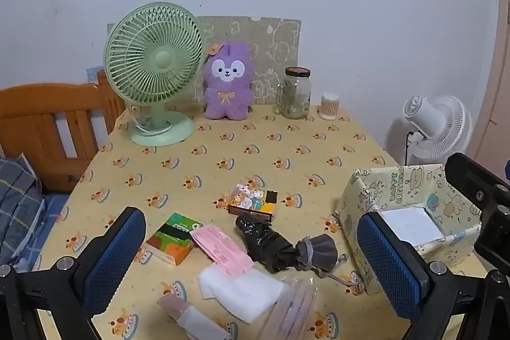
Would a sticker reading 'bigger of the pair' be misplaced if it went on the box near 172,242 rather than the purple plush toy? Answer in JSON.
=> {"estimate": "yes"}
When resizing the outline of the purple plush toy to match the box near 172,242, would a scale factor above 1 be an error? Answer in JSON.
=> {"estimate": "yes"}
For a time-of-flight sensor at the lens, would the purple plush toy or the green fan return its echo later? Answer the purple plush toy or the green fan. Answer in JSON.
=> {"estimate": "the purple plush toy"}
